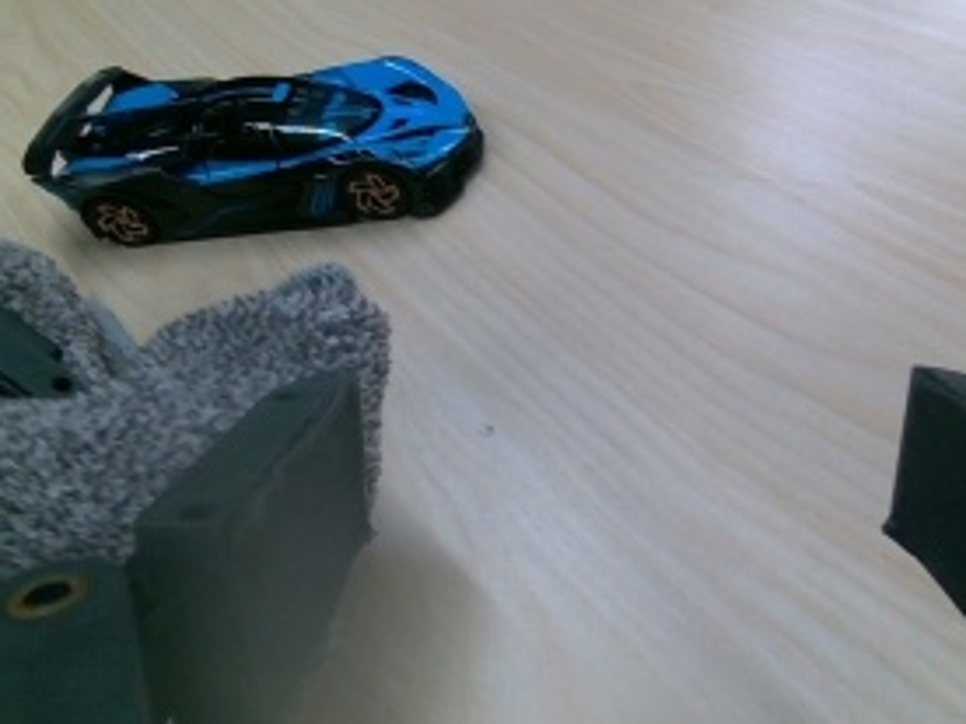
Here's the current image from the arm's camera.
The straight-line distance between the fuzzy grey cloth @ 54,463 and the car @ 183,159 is 17.0 centimetres.
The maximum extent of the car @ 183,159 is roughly 15.3 centimetres.
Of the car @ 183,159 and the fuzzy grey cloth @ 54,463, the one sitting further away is the car.
